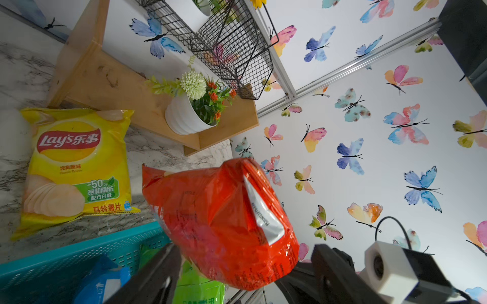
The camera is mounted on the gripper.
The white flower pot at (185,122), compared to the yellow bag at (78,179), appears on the right side in the image.
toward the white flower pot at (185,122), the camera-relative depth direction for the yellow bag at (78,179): farther
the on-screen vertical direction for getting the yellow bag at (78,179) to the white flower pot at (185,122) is up
